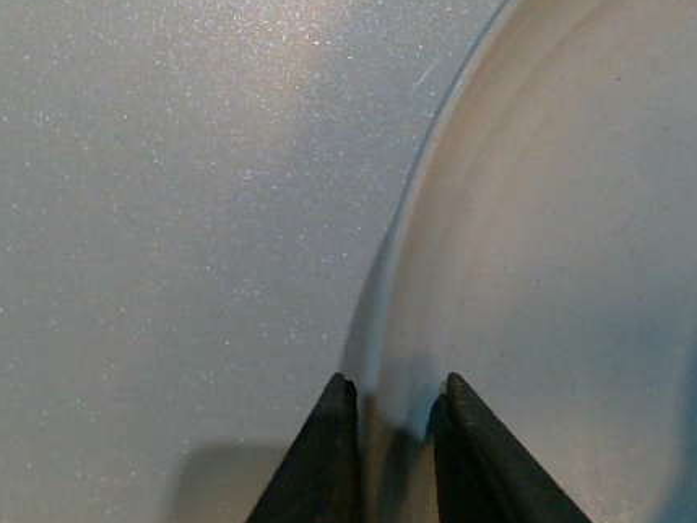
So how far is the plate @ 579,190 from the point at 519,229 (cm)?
1.2 centimetres

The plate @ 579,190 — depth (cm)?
10.5 centimetres

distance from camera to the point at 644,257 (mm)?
106 millimetres

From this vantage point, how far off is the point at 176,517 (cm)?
10.2 centimetres

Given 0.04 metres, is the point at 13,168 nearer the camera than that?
no

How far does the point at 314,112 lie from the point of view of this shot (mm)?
103 millimetres

